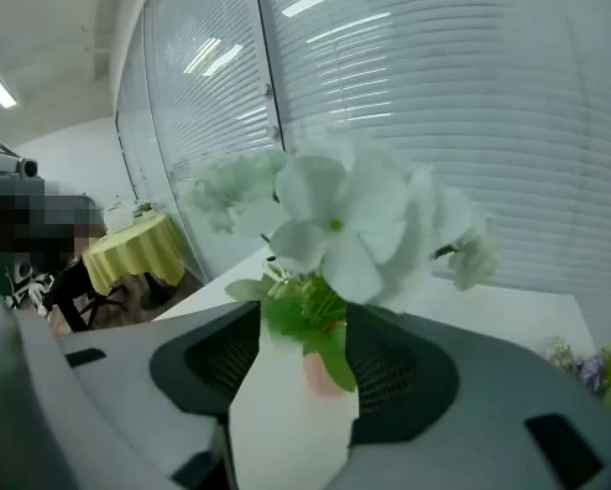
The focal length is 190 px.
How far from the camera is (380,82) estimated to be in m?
0.237

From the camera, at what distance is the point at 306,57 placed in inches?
10.73

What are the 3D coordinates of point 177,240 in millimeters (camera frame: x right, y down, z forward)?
(-1154, -10, 1500)

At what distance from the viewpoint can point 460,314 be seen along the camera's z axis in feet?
0.877

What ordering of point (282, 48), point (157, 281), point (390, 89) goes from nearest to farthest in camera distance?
point (390, 89) < point (282, 48) < point (157, 281)

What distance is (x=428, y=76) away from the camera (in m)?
0.191

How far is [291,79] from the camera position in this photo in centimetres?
31.7

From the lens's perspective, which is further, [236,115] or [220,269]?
[220,269]

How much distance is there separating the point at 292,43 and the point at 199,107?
1.499 feet

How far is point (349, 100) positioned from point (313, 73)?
10.3 cm

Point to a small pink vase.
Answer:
[324,374]

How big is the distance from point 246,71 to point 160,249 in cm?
143.4

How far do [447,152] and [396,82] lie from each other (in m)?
0.147

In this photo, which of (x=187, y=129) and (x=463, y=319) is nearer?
(x=463, y=319)

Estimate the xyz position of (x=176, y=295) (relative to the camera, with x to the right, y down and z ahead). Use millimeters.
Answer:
(-1237, 518, 1598)

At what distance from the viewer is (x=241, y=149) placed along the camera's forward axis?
1.650 feet

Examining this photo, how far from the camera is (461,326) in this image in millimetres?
250

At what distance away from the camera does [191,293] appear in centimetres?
159.4
